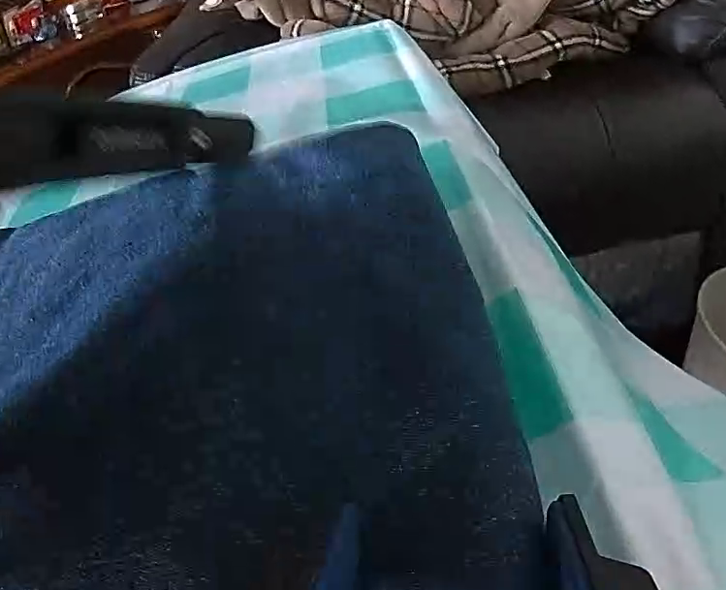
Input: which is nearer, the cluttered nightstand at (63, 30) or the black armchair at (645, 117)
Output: black armchair
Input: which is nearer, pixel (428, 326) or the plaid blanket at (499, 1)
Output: pixel (428, 326)
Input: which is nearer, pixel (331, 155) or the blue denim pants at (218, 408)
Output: blue denim pants at (218, 408)
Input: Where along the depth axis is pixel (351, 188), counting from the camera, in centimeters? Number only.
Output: 18.9
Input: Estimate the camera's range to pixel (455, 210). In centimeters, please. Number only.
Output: 23.7
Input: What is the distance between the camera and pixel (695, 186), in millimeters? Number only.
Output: 691
